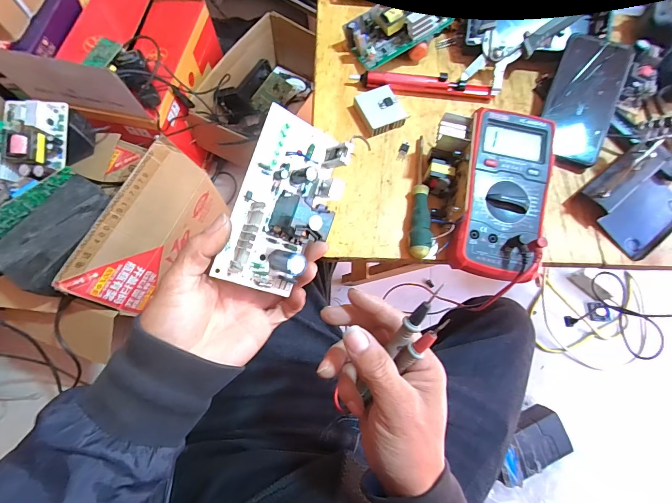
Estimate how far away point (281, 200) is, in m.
0.244
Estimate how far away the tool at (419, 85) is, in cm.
42.3
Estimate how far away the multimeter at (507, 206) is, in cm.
34.3
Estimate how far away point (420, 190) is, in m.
0.363
